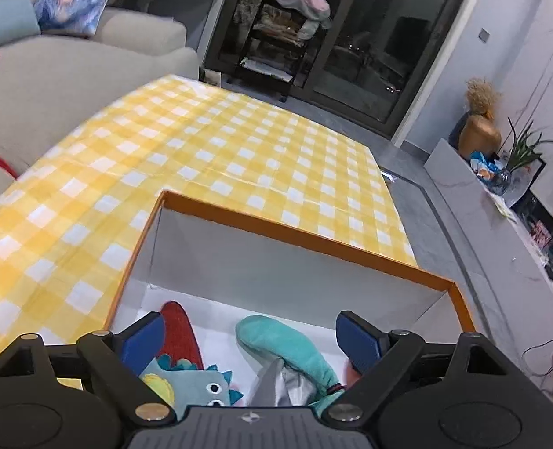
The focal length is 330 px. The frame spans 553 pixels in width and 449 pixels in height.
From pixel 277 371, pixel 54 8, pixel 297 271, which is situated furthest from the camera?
pixel 54 8

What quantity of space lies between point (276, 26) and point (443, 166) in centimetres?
154.9

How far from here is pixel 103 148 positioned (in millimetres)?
425

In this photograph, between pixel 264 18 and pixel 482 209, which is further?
pixel 264 18

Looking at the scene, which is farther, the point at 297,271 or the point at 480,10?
the point at 480,10

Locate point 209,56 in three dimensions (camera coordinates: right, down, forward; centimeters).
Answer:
(-48.4, -127.8, 222.0)

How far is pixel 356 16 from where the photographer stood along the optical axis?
6.821 ft

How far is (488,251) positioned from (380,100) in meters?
1.55

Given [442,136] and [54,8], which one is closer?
[54,8]

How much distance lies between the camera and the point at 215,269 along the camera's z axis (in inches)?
11.03

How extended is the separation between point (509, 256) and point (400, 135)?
1.43 meters

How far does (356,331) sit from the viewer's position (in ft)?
0.39

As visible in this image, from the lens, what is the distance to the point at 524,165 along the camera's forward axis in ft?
5.16

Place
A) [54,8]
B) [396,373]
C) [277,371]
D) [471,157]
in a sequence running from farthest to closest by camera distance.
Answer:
[471,157] > [54,8] > [277,371] > [396,373]

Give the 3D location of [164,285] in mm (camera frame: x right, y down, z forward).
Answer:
(-105, 57, 292)

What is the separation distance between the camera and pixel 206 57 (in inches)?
87.35

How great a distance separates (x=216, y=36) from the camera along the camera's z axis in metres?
2.14

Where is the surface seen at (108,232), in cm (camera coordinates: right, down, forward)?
(-17.9, 0.8, 31.9)

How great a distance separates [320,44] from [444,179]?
1331 mm

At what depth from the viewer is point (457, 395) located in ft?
0.18

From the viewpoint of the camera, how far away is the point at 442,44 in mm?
2075

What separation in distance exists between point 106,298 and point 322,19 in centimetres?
220.2

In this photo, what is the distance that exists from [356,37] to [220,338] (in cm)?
255.5
